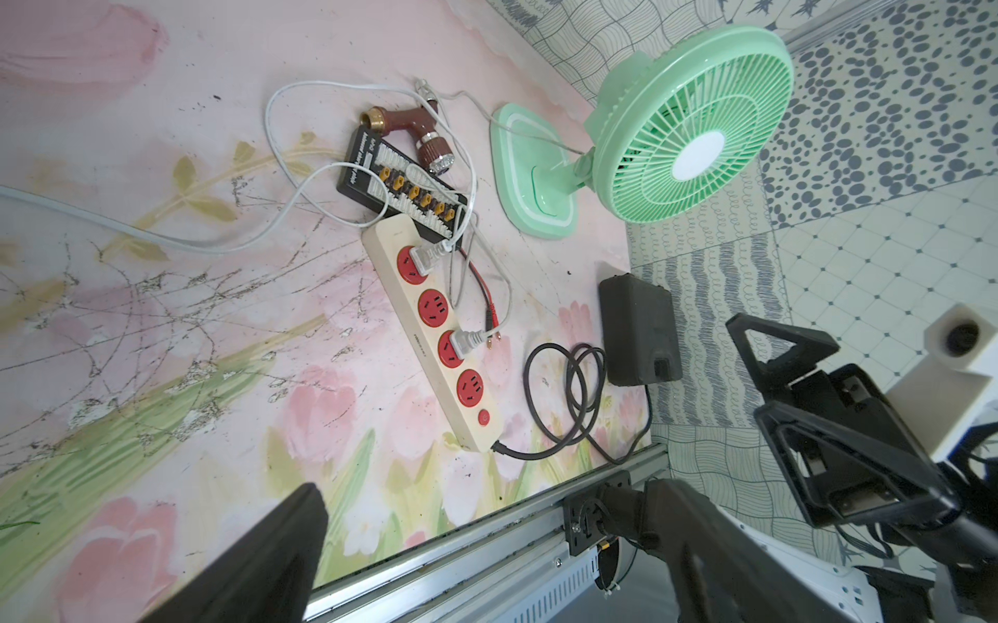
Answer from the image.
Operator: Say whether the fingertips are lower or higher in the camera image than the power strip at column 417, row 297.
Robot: The fingertips are lower in the camera image.
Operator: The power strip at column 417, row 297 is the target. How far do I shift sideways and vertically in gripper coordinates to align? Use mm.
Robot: The alignment correction needed for the power strip at column 417, row 297 in the tool frame is 74 millimetres left and 64 millimetres down.
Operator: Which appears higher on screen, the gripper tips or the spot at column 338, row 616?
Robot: The gripper tips are higher in the camera image.
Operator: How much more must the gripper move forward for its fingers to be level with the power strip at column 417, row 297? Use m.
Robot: Moving straight along its axis, the tool tip reaches the level of the power strip at column 417, row 297 after 0.251 metres.
